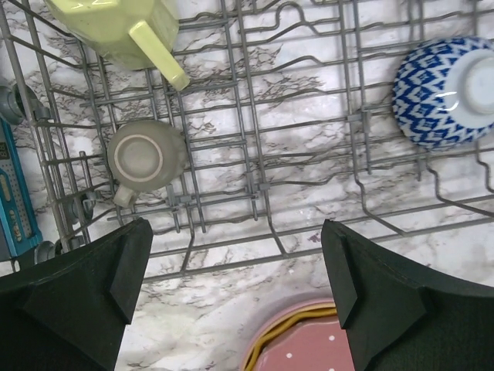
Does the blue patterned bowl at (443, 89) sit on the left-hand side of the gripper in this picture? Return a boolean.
false
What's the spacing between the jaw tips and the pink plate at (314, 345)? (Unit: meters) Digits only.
0.236
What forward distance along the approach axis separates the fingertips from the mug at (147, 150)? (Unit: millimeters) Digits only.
105
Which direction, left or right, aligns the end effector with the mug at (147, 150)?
left
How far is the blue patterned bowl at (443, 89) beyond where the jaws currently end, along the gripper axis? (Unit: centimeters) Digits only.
16.3
